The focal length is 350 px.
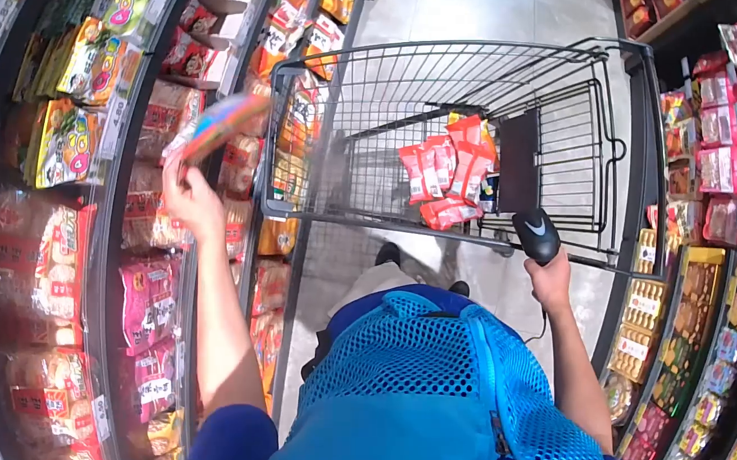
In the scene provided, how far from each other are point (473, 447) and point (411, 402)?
64 millimetres

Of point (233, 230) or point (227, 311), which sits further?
point (233, 230)

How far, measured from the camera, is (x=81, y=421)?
0.324 m

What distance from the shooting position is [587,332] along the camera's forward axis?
1287 millimetres

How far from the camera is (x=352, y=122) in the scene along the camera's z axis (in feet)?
5.562

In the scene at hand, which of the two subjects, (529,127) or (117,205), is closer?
(117,205)

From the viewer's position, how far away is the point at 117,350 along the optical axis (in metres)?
0.424

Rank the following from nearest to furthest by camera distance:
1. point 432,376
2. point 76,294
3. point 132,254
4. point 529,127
point 432,376, point 76,294, point 132,254, point 529,127

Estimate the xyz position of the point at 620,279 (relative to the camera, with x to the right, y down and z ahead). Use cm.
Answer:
(111.3, 18.4, 120.5)

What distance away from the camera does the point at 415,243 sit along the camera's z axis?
144.4 cm

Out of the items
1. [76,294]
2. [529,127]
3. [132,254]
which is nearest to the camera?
[76,294]

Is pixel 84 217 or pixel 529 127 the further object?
pixel 529 127

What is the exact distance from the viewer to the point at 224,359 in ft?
1.213

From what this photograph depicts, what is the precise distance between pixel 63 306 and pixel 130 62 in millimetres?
355

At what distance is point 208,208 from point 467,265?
1157 mm

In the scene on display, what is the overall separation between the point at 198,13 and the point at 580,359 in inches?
37.80

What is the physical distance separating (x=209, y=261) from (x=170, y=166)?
0.140 m

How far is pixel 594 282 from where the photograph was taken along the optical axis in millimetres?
1324

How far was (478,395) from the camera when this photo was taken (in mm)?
237

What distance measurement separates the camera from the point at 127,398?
46.7 cm

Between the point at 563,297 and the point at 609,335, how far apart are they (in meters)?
1.080

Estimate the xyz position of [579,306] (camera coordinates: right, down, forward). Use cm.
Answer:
(97.0, 32.4, 132.9)

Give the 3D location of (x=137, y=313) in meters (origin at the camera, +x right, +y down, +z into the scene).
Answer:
(-0.386, 0.130, 0.466)
